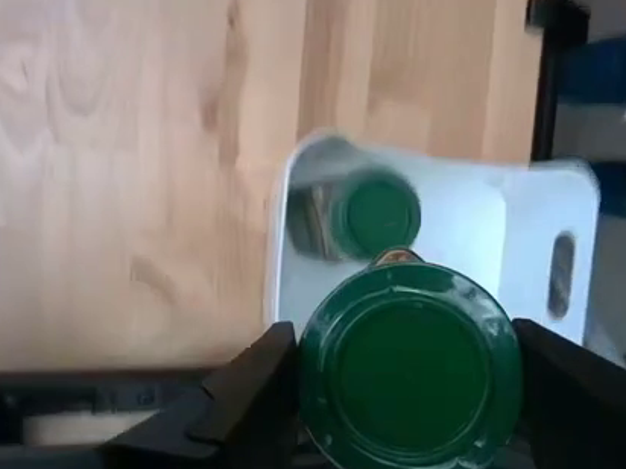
jaw tip to the green-lidded jar seen at (407, 375) distance ... 2.0cm
